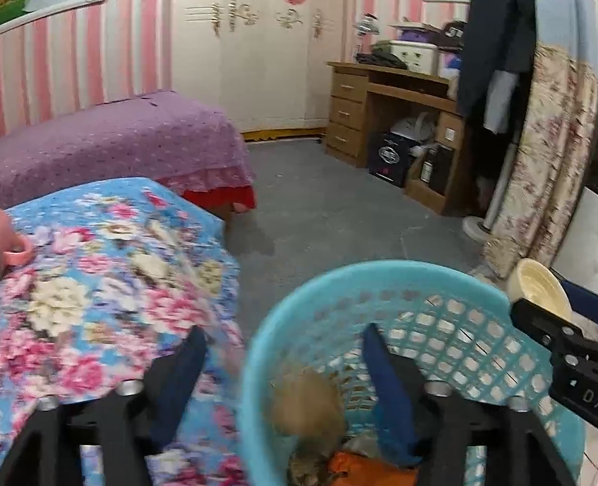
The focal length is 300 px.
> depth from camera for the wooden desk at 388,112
The camera is 1.84 metres from the wooden desk at 388,112.
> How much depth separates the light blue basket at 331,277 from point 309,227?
That's about 1.06 metres.
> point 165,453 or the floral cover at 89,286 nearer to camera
The closer one is point 165,453.
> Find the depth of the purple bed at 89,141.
The purple bed at 89,141 sits about 0.73 metres away.
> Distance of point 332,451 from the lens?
0.27 metres, roughly.
